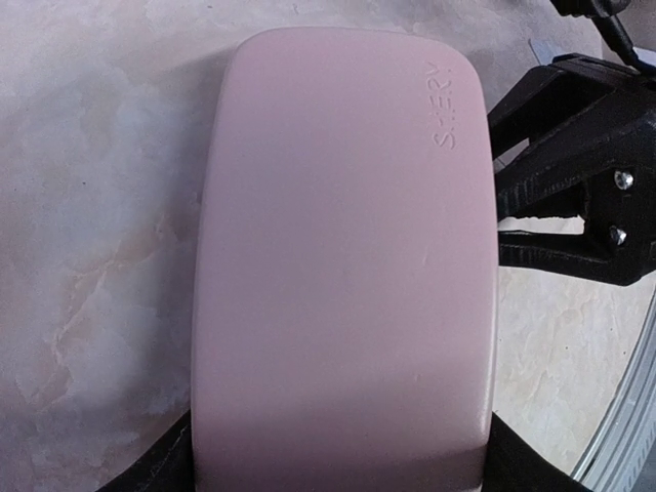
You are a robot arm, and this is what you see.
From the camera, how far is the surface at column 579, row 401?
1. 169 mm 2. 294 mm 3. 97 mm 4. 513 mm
1
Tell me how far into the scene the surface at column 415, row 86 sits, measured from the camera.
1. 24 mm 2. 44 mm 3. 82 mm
3
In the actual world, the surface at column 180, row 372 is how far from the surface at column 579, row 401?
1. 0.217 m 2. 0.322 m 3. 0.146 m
1
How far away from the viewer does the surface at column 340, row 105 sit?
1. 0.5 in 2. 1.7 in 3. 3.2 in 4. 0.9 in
3
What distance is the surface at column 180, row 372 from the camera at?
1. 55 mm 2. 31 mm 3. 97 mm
3
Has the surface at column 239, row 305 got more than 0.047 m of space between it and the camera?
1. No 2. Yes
2
